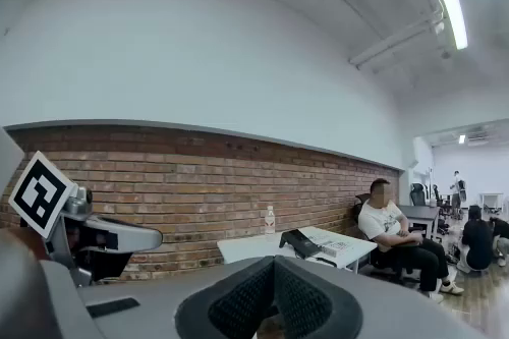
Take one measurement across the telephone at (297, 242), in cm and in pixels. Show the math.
Physical size ≈ 20.6 cm
Opposite edges: (282, 235), (318, 253)
Size in pixels = √((318 - 282)² + (253 - 235)²) = 40 px
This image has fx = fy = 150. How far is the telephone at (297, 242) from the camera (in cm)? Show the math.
Depth = focal length × physical size / size in pixels = 150 × 20.6 / 40 = 77.2 cm
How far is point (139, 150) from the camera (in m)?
0.72
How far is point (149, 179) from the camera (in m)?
0.75
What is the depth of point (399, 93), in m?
2.48
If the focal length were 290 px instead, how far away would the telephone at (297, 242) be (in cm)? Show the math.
Depth = focal length × physical size / size in pixels = 290 × 20.6 / 40 = 149.3 cm
